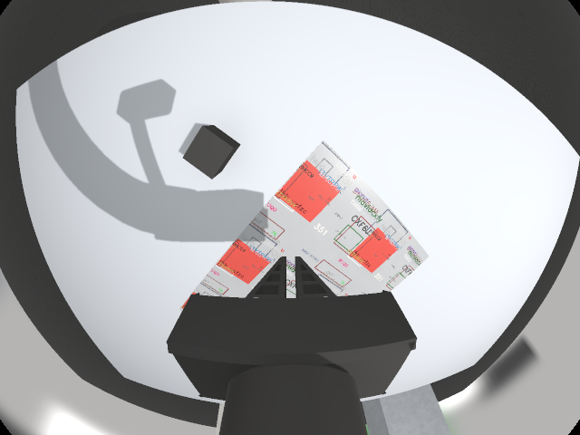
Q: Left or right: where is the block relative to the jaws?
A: Left.
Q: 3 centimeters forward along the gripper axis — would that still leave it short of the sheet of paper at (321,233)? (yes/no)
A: Yes.
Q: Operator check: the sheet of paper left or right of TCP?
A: Right.
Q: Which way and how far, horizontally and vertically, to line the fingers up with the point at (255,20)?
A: Left 3.2 centimeters, then up 21.3 centimeters.
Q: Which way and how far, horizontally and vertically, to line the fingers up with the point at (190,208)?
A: Left 10.5 centimeters, then up 2.5 centimeters.
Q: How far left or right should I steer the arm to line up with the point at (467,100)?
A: Right 20.8 centimeters.
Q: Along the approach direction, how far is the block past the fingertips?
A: 2.4 centimeters.
